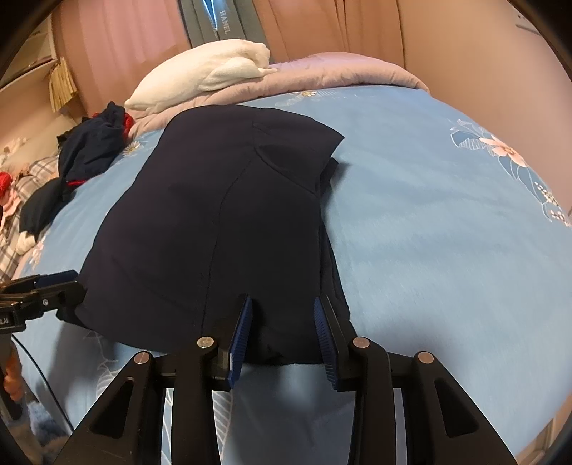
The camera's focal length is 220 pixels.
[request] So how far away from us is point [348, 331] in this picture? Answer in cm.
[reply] 7.9
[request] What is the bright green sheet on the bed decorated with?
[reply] The sheet is light blue, not green; it has flowers.
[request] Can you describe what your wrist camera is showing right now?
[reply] A dark garment lies folded over on a bed covered with a light blue, flower-decorated sheet, and my black gripper jaws reach in from the bottom of the view. Behind it are a cream bundle and a pinkish quilt in front of peach-coloured curtains. More dark clothing is piled on the left, where part of another gripper can be seen.
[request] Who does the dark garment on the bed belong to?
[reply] I can't tell from the photo who owns it.
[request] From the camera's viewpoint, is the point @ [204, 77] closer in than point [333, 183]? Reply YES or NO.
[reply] NO
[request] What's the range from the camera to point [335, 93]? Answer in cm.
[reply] 42.0
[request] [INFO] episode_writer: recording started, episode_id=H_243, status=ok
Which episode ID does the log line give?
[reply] The log line gives the episode ID as H_243.
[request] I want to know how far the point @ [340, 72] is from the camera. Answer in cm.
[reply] 43.9
